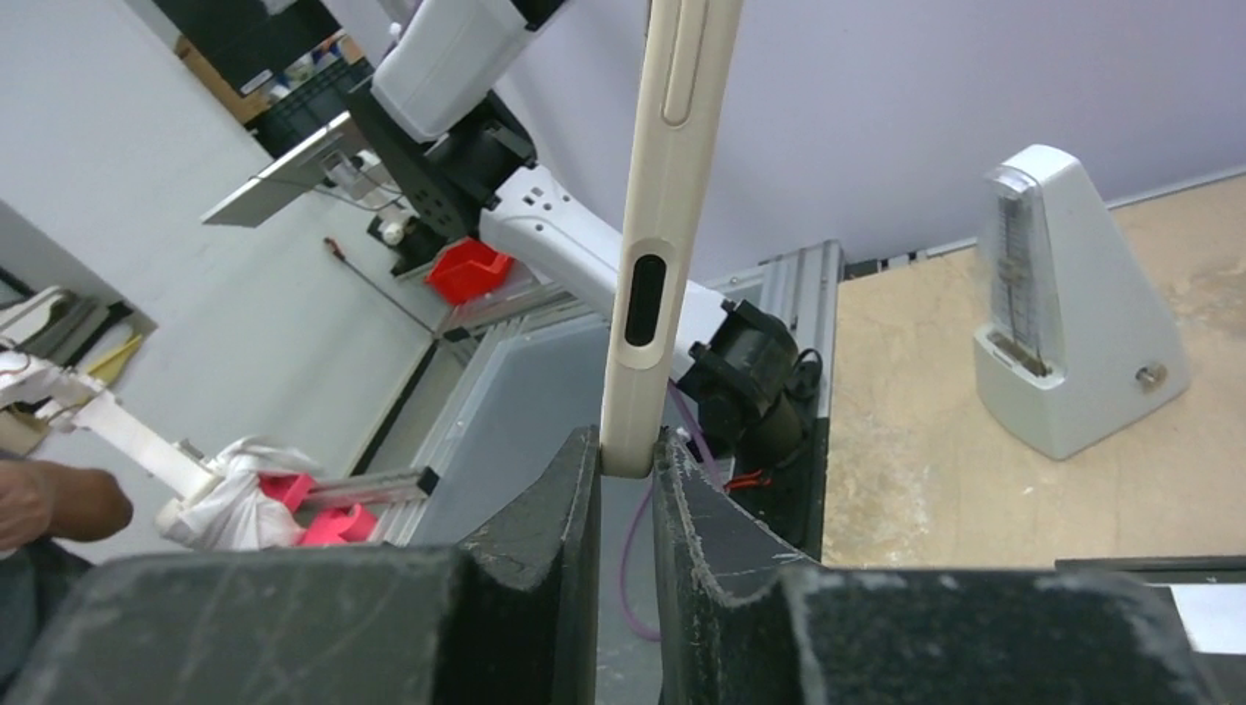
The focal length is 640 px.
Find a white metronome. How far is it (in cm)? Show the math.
Location: (1079, 353)
Edge pixels: (975, 349), (1132, 254)
Size in the image = √((1132 − 975)² + (349 − 254)²) = 184 px
True size ≈ 11.4 cm
Depth = focal length × true size / size in the image = 640 × 11.4 / 184 = 39.7 cm
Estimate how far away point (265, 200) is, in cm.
110.7
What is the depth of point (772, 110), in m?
0.662
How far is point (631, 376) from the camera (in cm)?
11.8
